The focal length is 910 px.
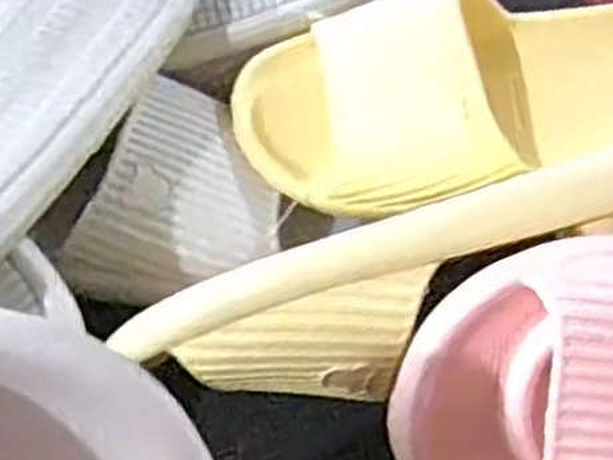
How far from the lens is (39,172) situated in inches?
15.20

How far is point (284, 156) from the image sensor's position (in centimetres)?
45.8

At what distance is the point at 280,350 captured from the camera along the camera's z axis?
0.347 m

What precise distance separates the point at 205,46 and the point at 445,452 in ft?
0.828

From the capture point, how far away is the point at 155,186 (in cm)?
44.2

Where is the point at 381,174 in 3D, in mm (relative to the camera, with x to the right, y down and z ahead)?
(37, -27, 436)

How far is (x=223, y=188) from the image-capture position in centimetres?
45.2

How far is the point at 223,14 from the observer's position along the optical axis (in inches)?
19.17

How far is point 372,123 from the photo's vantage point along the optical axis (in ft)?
1.432

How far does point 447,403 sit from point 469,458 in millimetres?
26

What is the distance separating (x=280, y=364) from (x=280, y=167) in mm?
136

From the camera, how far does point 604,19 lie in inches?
17.75

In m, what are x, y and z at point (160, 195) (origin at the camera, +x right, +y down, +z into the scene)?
(-0.067, -0.016, 0.441)

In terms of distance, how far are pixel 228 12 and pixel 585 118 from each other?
0.635ft

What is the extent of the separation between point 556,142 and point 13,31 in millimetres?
266

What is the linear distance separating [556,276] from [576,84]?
17.3cm

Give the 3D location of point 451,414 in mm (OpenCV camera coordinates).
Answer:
(54, 68, 333)

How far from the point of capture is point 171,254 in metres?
0.441
